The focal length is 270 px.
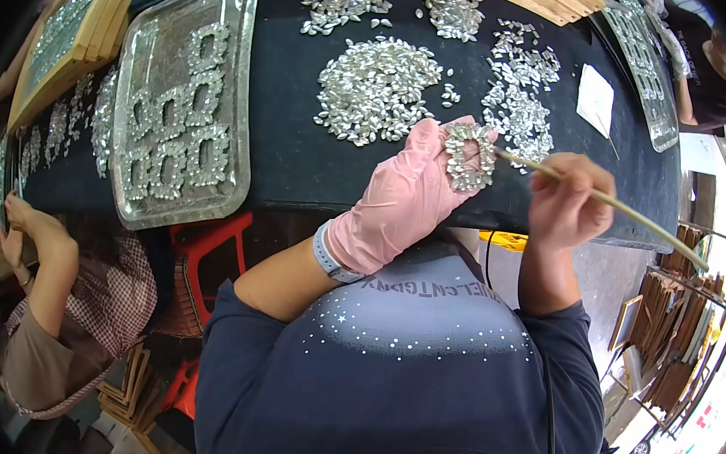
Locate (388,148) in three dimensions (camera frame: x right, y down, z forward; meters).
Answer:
(0.024, -0.074, 0.244)

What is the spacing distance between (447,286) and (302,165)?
18.2 centimetres

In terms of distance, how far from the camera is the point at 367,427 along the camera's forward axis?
5.37 inches

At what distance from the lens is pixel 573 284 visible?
250mm

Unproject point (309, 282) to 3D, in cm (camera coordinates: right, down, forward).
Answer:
(-5.3, 5.4, 25.6)

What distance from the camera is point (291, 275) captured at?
0.26 meters

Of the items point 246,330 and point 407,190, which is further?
point 246,330

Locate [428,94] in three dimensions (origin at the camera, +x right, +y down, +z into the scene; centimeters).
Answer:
(6.3, -13.2, 23.5)

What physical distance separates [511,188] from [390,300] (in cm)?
17.6

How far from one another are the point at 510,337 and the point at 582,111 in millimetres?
307

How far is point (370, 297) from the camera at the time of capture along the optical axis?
0.746 feet

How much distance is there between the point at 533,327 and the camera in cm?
24.9

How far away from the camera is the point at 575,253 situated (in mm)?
1065

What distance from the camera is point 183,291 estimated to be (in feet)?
1.80

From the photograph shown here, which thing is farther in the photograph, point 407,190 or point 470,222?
point 470,222

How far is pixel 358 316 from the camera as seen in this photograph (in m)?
0.21

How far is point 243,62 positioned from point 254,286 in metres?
0.23

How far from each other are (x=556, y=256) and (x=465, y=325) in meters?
0.11

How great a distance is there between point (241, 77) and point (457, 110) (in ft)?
0.70

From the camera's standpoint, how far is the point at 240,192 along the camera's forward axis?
0.23 metres
